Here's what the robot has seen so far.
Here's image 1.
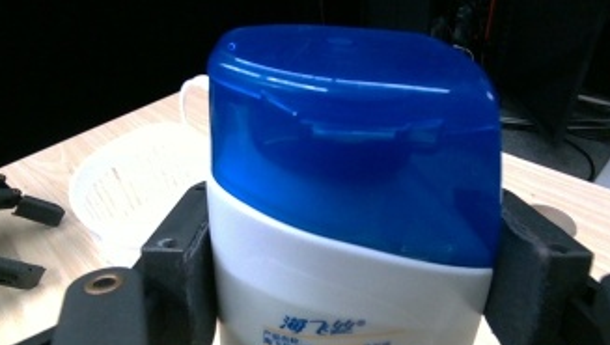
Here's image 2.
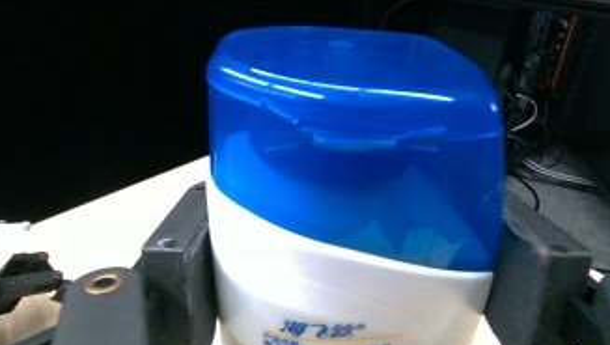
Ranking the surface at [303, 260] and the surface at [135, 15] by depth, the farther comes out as the surface at [135, 15].
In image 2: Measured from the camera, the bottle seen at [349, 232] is 6.3 cm away.
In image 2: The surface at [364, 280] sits 6.7 cm from the camera.
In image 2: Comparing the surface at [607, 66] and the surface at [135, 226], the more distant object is the surface at [607, 66].
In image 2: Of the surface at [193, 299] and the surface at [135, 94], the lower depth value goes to the surface at [193, 299].
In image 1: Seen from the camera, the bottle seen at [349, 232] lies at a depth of 6.6 cm.
